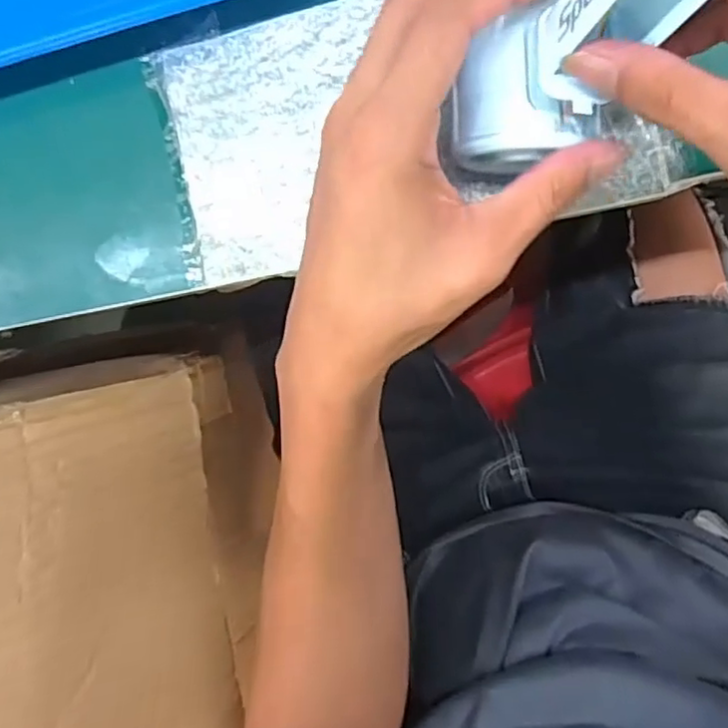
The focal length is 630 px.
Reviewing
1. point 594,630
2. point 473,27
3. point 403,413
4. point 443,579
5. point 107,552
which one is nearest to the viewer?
point 473,27

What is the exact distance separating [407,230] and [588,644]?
28.2 cm

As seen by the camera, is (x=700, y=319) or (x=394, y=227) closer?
(x=394, y=227)

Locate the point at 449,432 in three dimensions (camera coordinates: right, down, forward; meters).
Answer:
(0.076, 0.055, 0.572)

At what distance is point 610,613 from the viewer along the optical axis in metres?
0.382

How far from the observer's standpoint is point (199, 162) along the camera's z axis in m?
0.291

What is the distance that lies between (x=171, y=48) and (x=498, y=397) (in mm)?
399

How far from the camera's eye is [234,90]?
0.283 metres

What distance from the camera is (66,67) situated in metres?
0.296

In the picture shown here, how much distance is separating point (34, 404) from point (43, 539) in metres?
0.058

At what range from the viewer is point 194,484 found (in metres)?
0.358

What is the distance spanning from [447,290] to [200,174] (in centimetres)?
14.6

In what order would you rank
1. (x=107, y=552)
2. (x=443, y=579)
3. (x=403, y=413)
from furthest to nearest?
(x=403, y=413), (x=443, y=579), (x=107, y=552)

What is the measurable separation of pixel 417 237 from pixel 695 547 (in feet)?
1.031

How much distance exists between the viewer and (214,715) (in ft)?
1.170

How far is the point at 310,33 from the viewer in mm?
273

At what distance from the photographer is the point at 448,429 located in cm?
57.1

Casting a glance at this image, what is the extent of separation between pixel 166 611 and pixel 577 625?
222 millimetres

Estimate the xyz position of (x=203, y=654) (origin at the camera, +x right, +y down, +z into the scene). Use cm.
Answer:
(-7.9, 14.1, 35.6)

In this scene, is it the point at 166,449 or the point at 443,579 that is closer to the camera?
the point at 166,449

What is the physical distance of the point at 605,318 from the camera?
484mm

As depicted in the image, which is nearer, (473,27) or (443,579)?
(473,27)

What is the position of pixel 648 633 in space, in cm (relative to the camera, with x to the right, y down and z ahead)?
(15.6, 14.2, 37.0)
